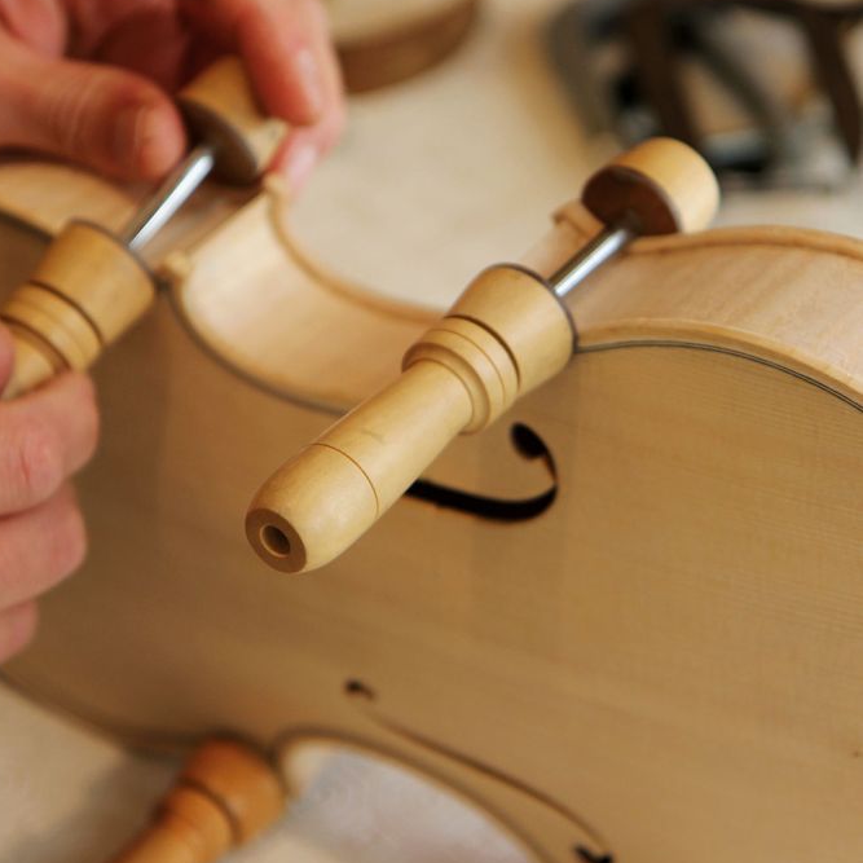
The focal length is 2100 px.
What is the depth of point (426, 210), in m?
0.605
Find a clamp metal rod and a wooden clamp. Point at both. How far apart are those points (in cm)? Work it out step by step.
Clamp metal rod: pixel (168, 198), depth: about 42.4 cm
Wooden clamp: pixel (462, 371), depth: about 36.5 cm
Difference in the image plane: about 6.6 cm
Depth difference = 42.4 - 36.5 = 5.9 cm
Straight-line distance = sqrt(difference in the image plane^2 + depth difference^2) = sqrt(6.6^2 + 5.9^2) = 8.9 cm
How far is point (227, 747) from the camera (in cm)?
46.6
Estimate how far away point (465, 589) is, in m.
0.410
